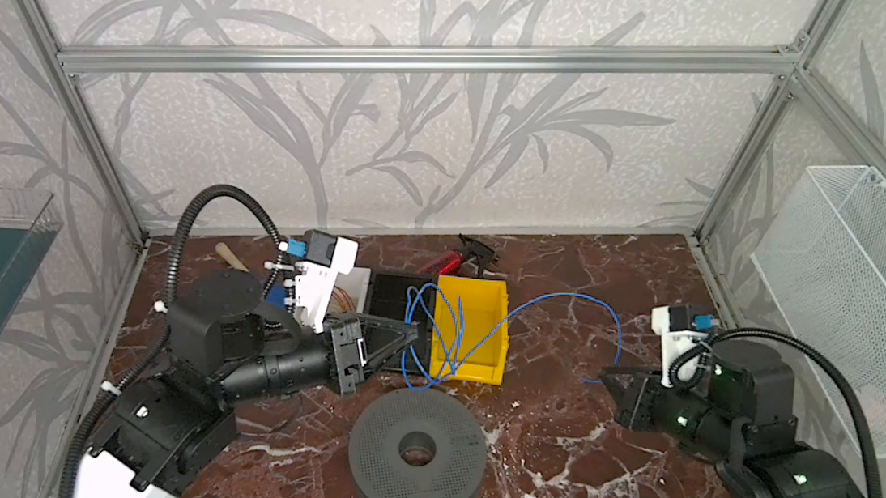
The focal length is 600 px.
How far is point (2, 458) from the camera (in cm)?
86.0
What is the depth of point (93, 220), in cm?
112.7
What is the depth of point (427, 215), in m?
1.252
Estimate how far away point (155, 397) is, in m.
0.466
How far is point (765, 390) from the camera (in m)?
0.530
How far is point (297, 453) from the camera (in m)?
0.932
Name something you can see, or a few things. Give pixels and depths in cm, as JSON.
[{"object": "aluminium frame profile", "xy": [74, 61], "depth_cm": 95.7}]
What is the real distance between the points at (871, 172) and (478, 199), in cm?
63.3
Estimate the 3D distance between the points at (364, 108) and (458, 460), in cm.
62.3
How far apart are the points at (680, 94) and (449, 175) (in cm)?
43.3
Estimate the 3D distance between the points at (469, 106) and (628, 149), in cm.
33.1
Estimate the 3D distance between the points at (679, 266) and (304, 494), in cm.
84.3
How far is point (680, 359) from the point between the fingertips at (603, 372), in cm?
12.7
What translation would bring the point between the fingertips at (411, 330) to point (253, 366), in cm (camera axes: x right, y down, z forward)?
-13.7, 2.4, -8.6
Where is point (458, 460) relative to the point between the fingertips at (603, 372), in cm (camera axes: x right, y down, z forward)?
-17.2, 14.1, 10.1
